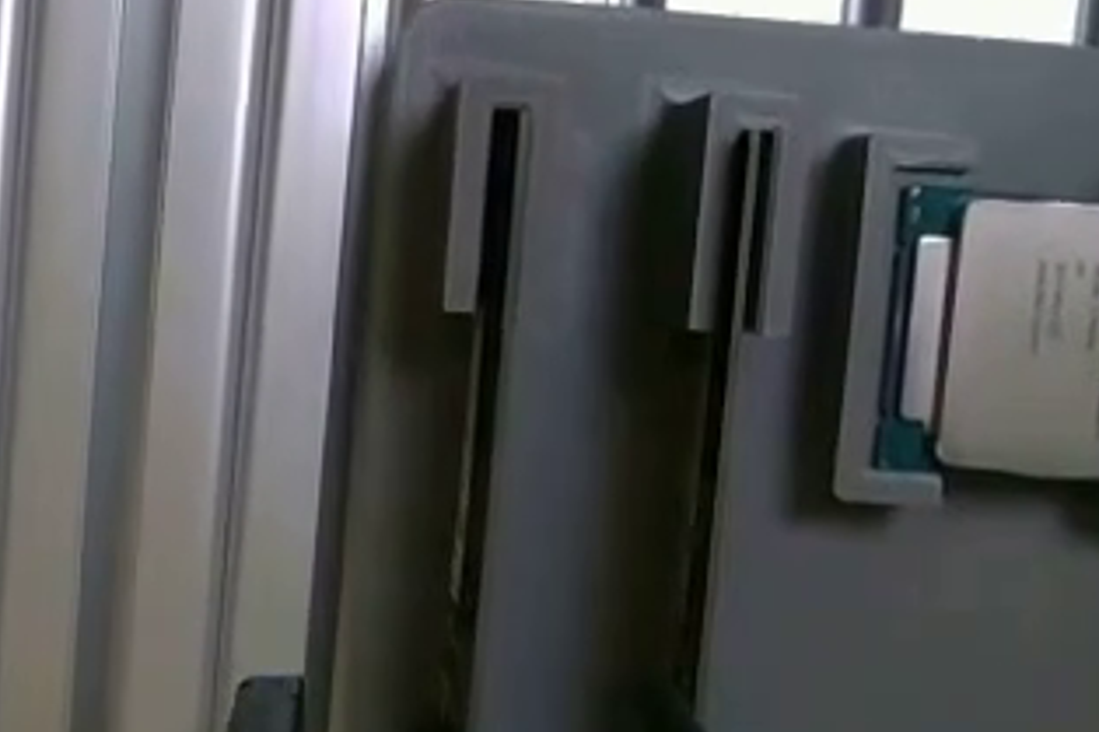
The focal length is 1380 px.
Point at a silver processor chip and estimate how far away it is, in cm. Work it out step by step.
Position in the image: (1072, 295)
Opposite edges: (1051, 479), (1083, 204)
Size in the image = √((1083 - 1051)² + (479 - 204)²) = 277 px
Physical size ≈ 4.3 cm
Distance = focal length · physical size / size in the image = 1380 · 4.3 / 277 = 21.4 cm
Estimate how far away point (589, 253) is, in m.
0.225
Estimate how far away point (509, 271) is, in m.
0.202
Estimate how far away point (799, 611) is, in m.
0.229
